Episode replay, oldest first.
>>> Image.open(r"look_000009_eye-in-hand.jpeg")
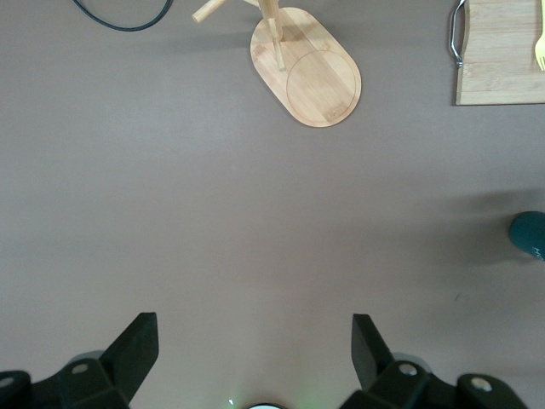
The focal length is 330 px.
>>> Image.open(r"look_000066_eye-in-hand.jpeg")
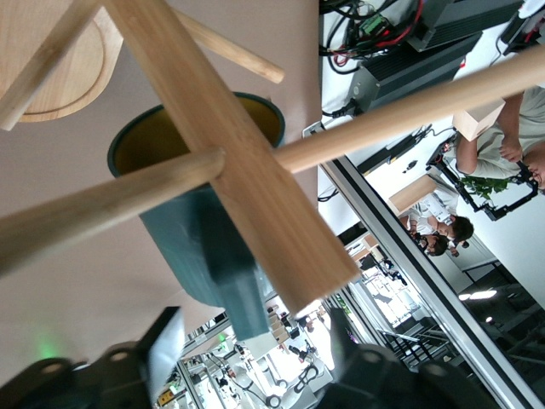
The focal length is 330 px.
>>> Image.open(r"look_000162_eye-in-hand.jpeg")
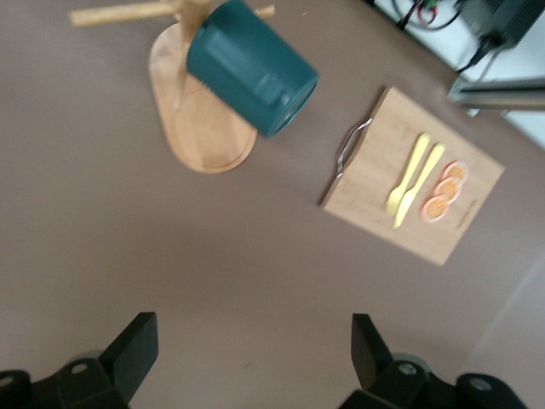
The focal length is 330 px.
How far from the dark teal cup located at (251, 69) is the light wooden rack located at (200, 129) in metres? 0.254
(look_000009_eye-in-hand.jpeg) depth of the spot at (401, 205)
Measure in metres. 0.611
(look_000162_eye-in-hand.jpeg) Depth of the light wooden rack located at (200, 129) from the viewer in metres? 0.503
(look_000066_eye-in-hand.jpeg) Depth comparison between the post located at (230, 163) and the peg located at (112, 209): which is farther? post
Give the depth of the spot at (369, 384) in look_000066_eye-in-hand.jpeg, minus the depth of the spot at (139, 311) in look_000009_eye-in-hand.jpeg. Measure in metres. -0.593
